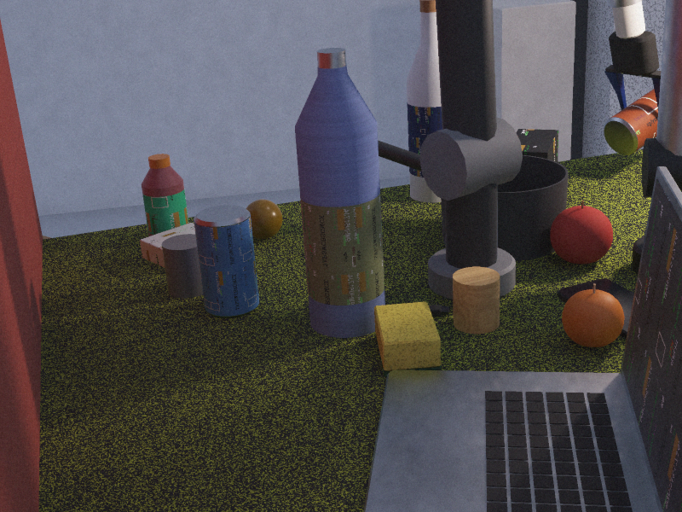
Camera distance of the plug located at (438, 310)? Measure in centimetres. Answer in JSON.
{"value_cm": 107.6}
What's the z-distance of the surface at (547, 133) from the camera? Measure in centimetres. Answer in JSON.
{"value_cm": 147.7}
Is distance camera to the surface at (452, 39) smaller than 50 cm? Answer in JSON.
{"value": false}
